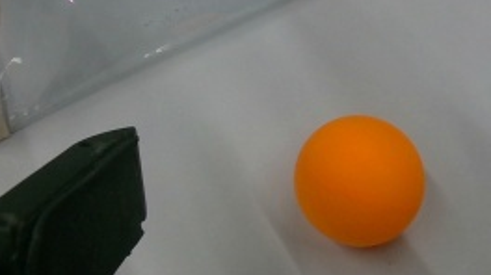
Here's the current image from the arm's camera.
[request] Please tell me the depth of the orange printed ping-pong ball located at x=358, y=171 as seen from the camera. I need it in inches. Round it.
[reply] Roughly 4 inches.
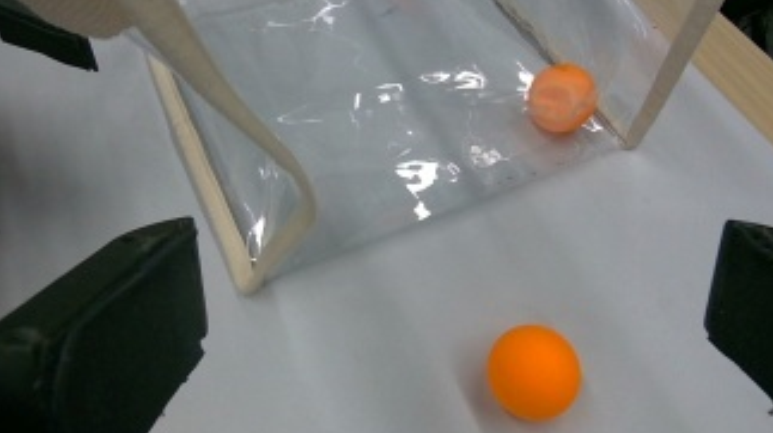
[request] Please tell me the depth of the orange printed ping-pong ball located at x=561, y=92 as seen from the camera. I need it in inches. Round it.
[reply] Roughly 12 inches.
